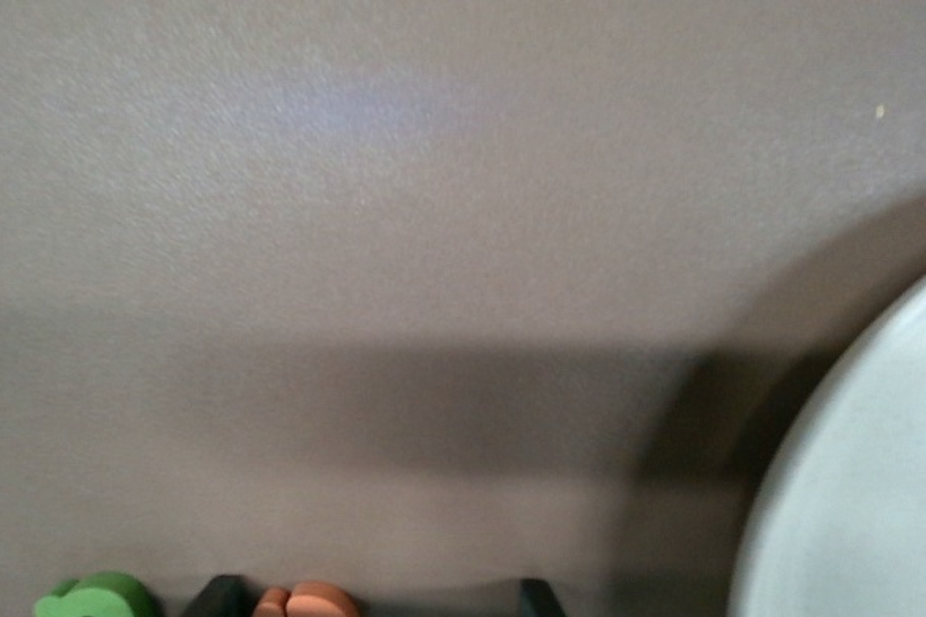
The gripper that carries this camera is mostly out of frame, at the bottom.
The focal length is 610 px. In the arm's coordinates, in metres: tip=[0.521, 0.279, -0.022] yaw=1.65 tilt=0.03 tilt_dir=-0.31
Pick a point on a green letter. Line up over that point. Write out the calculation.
Green letter: pixel (103, 611)
Spot straight below the gripper: (384, 603)
Error right in the image ≈ -0.064 m
Error up in the image ≈ 0.009 m
Image right, in the arm's axes = (cos(yaw), sin(yaw)) = (cos(1.65), sin(1.65)) = (-0.079, 0.997)
Image up, in the arm's axes = (-sin(yaw), cos(yaw)) = (-0.997, -0.079)
Move = error right × image right + error up × image up = -0.064 × (-0.079, 0.997) + 0.009 × (-0.997, -0.079) = (-0.004, -0.065) m
New position = tip + move = (0.521, 0.279) + (-0.004, -0.065) = (0.517, 0.214) m
Distance to move = √((-0.004)² + (-0.065)²) = 0.065 m
Lined up to begin with (within 0.02 m)? 0.065 ≥ 0.02, so no
